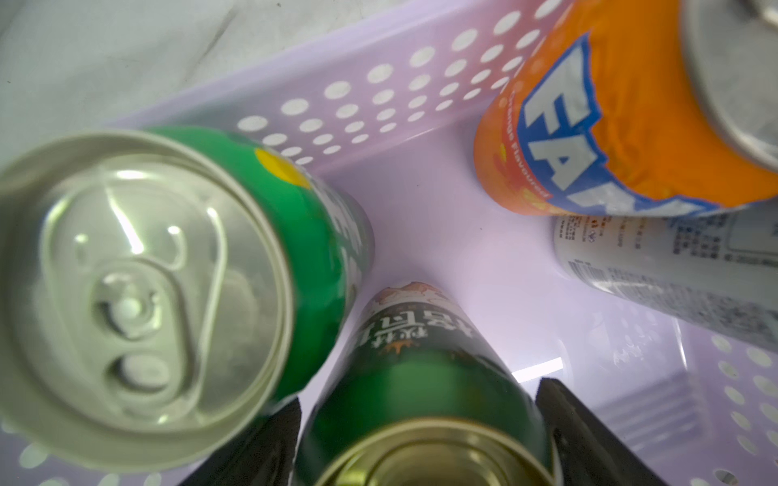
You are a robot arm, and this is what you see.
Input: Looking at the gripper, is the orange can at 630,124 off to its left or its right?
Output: right
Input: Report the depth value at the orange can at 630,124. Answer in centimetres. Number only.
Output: 6
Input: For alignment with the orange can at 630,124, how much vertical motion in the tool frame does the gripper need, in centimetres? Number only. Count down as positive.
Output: -8
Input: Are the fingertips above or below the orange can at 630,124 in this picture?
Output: below
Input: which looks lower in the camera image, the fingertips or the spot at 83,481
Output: the spot at 83,481
